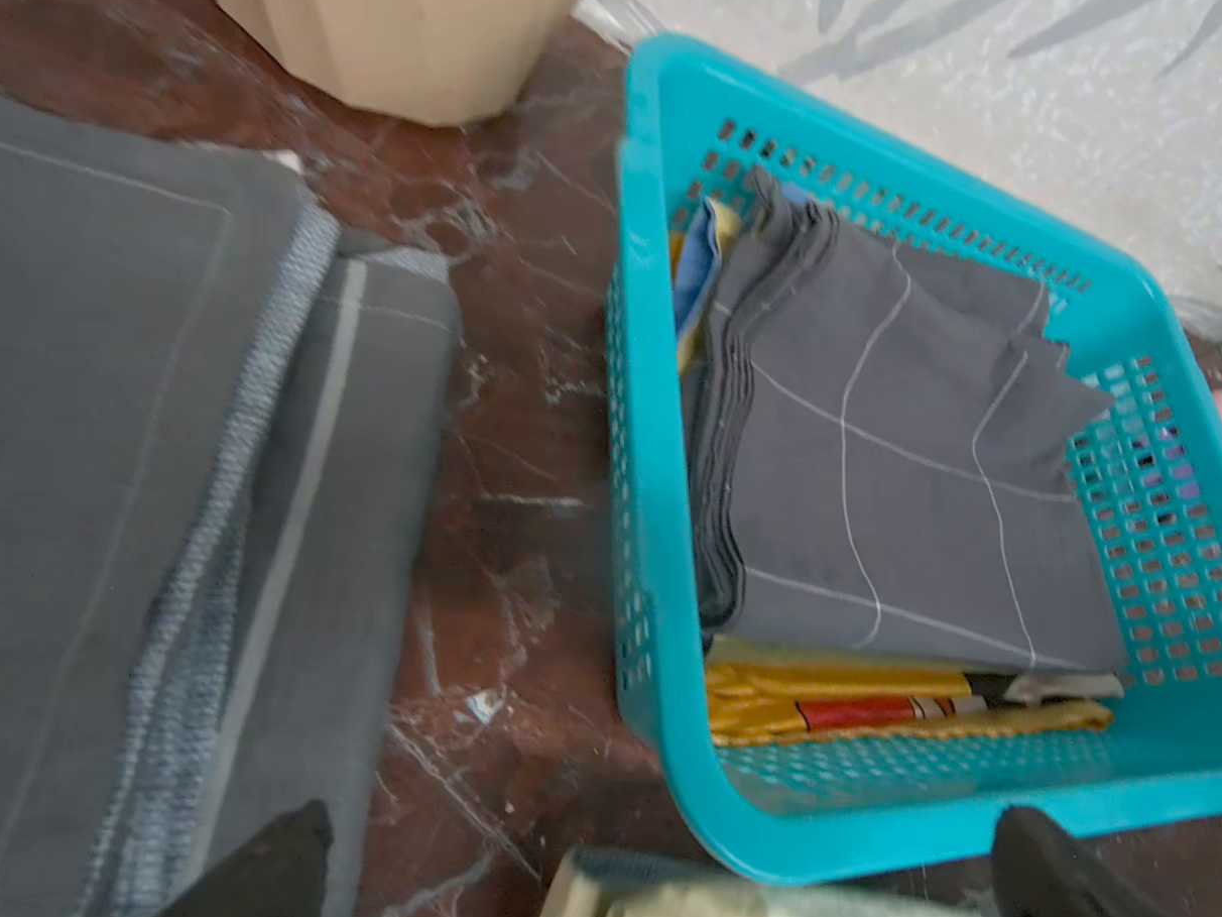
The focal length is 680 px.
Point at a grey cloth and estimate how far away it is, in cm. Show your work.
Position in the image: (890, 529)
Endpoints: (897, 654), (939, 254)
Size in the image = √((939 - 897)² + (654 - 254)²) = 402 px
Actual size ≈ 17.4 cm
Distance from the camera = focal length × actual size / size in the image = 680 × 17.4 / 402 = 29.4 cm
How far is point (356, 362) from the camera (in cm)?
24.5
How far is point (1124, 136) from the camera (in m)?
0.530
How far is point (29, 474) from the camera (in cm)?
18.4
